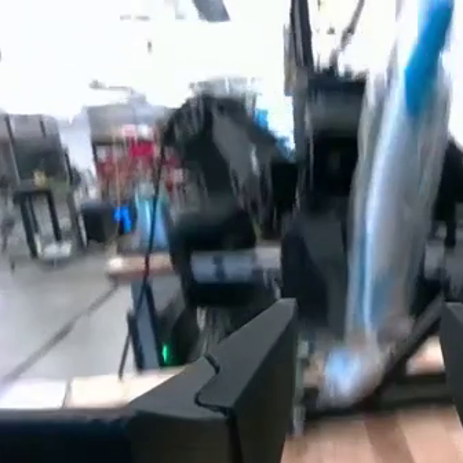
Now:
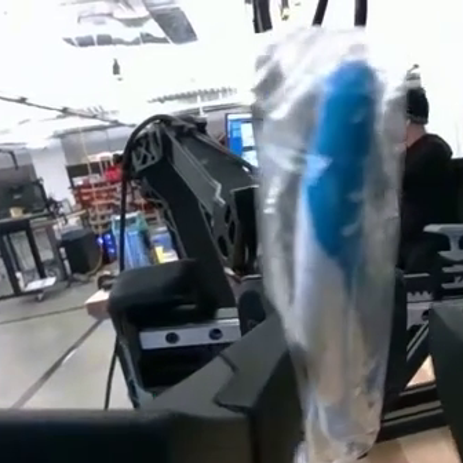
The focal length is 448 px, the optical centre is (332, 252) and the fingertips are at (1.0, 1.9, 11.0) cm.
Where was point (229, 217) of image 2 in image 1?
[264, 184]
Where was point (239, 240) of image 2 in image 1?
[270, 204]
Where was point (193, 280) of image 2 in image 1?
[240, 222]
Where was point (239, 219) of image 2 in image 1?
[272, 187]
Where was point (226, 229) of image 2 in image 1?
[260, 194]
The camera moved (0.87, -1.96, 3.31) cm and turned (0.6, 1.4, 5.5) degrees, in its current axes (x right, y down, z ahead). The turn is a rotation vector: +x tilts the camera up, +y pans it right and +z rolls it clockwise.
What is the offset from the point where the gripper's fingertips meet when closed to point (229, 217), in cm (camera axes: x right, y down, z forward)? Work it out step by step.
In image 1: (264, 184)
Lens distortion: small
Corrected for the turn = (264, 184) rotated by (-0.6, -1.4, -5.5) degrees = (247, 196)
Disparity in y = 196 - 217 = -21 px
Pixels from centre = 196 - 252 = -56 px
Depth = (focal length * move down - pixels from centre * move ahead) / disparity = (448 * (-1.96) - (-56) * 3.31) / (-21) = (-878.08 - (-185.36)) / (-21) = -692.72 / (-21) = 33.0 cm
Right of the camera = (x - centre x) * depth / focal length = (229 - 332) * 33.0 / 448 = -7.6 cm
Down from the camera = (y - centre y) * depth / focal length = (217 - 252) * 33.0 / 448 = -2.6 cm
From the fingertips = (right, down, depth) - fingertips = (-7.6, -2.6, 33.0) - (1.0, 1.9, 11.0) = (-8.6, -4.5, 22.0) cm
Would closing now pinch that exact spot? no
